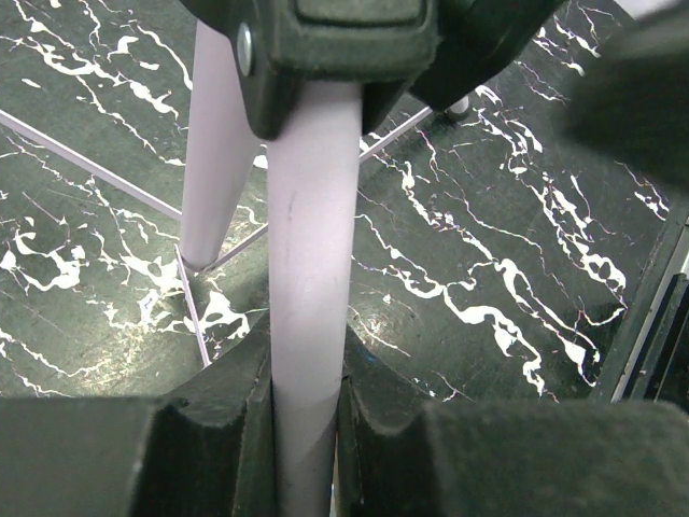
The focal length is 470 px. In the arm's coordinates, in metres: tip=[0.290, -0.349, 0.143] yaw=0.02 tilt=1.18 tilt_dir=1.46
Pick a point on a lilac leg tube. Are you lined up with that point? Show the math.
Lilac leg tube: at (309, 248)
Where the gripper would land if lowered straight down: (241, 353)
Gap right in the picture ≈ -0.023 m, ignoring height (the point only appears right of the landing spot because of the viewpoint)
Gap up in the picture ≈ -0.004 m
Picture right, in the arm's axes = (cos(yaw), sin(yaw)) = (cos(0.02), sin(0.02)) = (1.000, 0.020)
Picture up, in the arm's axes = (-sin(yaw), cos(yaw)) = (-0.020, 1.000)
Move = gap right × picture right + gap up × picture up = -0.023 × (1.000, 0.020) + (-0.004) × (-0.020, 1.000) = (-0.023, -0.004) m
New position = tip + move = (0.290, -0.349) + (-0.023, -0.004) = (0.267, -0.353) m
Distance to move = √((-0.023)² + (-0.004)²) = 0.023 m
Lined up (within 0.02 m)? 0.023 ≥ 0.02, so no
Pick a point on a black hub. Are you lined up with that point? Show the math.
Black hub: at (338, 43)
Where the gripper would land if lowered straight down: (241, 353)
Gap right in the picture ≈ -0.029 m, ignoring height (the point only appears right of the landing spot because of the viewpoint)
Gap up in the picture ≈ 0.009 m
Picture right, in the arm's axes = (cos(yaw), sin(yaw)) = (cos(0.02), sin(0.02)) = (1.000, 0.020)
Picture up, in the arm's axes = (-sin(yaw), cos(yaw)) = (-0.020, 1.000)
Move = gap right × picture right + gap up × picture up = -0.029 × (1.000, 0.020) + 0.009 × (-0.020, 1.000) = (-0.029, 0.008) m
New position = tip + move = (0.290, -0.349) + (-0.029, 0.008) = (0.261, -0.341) m
Distance to move = √((-0.029)² + 0.008²) = 0.030 m
Lined up (within 0.02 m)? 0.030 ≥ 0.02, so no
